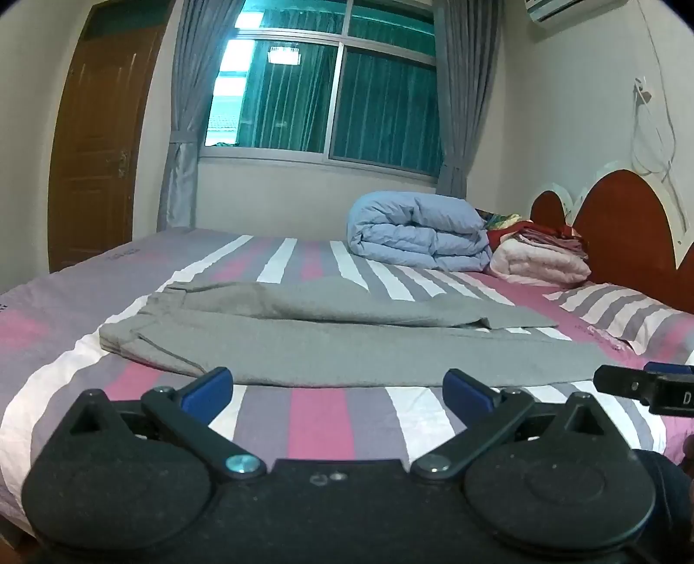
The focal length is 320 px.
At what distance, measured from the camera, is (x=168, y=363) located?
314 mm

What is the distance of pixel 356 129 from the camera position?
181.6 cm

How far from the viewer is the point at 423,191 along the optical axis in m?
1.959

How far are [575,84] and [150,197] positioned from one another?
253.6 centimetres

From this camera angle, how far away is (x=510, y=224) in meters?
1.094

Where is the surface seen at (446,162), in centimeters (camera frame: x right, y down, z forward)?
(67.0, -83.3, 183.1)

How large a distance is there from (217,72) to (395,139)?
46.74 inches

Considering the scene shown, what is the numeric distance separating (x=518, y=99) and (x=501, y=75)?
0.294 meters

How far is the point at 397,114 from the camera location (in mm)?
1819

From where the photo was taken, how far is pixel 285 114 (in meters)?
1.730

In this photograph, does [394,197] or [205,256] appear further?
[394,197]

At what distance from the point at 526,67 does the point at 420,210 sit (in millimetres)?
1614

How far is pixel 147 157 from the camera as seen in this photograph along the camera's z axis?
5.153ft

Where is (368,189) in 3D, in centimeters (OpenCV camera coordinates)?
(17.2, -63.8, 189.2)

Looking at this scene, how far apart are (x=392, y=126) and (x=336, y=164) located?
17.85 inches

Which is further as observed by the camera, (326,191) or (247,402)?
(326,191)

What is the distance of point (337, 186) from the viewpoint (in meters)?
1.857

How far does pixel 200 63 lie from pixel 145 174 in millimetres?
738

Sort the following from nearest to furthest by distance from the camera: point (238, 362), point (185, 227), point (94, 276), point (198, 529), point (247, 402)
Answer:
point (198, 529) → point (247, 402) → point (238, 362) → point (94, 276) → point (185, 227)

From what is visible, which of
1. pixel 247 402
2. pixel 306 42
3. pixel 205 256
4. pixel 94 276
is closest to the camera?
pixel 247 402

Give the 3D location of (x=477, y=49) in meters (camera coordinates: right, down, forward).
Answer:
(0.944, -1.684, 1.583)

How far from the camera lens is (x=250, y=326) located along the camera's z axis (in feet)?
1.401

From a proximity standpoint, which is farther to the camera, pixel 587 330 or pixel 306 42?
pixel 306 42
